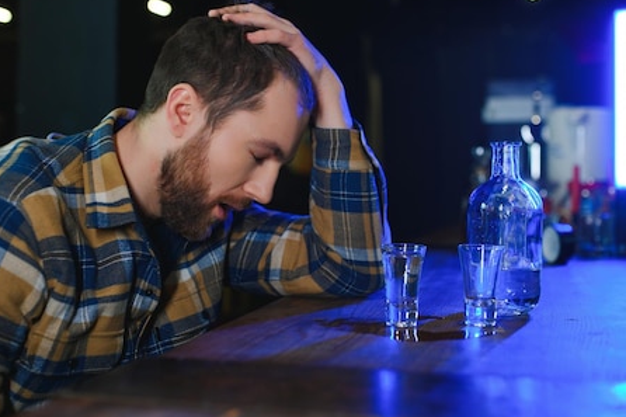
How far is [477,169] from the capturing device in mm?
3493

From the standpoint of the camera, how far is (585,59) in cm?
435

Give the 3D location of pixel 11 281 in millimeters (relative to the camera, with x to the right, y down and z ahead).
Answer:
(-422, 102, 1189)

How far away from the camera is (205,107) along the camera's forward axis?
1.51 metres

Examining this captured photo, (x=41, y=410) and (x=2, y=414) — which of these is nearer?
(x=41, y=410)

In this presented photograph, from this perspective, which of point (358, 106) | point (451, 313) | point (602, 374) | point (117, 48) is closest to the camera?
point (602, 374)

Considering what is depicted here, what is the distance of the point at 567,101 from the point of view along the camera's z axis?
183 inches

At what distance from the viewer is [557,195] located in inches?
138

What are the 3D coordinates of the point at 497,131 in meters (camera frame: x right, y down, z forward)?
(0.98, -0.41, 4.48)

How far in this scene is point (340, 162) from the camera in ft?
5.68

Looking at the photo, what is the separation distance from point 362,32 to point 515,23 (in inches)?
31.8

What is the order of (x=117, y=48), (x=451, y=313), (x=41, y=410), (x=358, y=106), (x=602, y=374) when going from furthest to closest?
(x=358, y=106) → (x=117, y=48) → (x=451, y=313) → (x=602, y=374) → (x=41, y=410)

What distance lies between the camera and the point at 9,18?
524 cm

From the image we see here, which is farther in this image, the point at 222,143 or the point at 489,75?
the point at 489,75

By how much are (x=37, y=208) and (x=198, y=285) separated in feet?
1.40

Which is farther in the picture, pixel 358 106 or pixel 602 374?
pixel 358 106

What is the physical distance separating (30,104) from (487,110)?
2.60 metres

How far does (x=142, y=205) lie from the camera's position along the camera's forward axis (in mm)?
1551

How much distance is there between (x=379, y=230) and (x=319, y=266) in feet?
0.53

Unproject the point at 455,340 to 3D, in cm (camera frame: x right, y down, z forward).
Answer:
(20, 18, 119)

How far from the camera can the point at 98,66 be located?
276 centimetres

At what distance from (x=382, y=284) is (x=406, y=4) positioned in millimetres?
3146

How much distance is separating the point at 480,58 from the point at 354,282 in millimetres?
3266
